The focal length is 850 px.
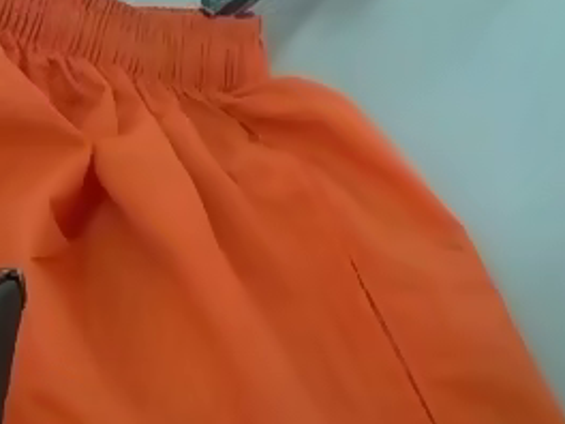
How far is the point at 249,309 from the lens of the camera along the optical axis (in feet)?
0.780

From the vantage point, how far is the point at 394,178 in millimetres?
267

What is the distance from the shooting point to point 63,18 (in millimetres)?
286

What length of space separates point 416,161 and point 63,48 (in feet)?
0.420

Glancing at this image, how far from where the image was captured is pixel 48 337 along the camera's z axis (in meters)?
0.234

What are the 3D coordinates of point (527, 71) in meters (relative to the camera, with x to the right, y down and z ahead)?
(0.091, -0.052, 0.324)

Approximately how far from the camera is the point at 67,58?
0.935 feet

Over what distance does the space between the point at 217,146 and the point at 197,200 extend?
0.093 ft

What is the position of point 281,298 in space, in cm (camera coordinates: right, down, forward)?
(-0.1, 2.5, 24.3)

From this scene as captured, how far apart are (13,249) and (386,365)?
10.9 cm

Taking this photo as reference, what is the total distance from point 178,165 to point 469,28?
14.3cm

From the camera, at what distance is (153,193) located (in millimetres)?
256

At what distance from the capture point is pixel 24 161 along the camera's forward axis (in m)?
0.255

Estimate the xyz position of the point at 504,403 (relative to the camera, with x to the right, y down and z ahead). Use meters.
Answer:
(0.057, 0.050, 0.221)

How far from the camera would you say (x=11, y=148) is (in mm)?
257

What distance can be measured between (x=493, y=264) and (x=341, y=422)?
82 mm

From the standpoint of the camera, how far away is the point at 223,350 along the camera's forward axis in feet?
0.760
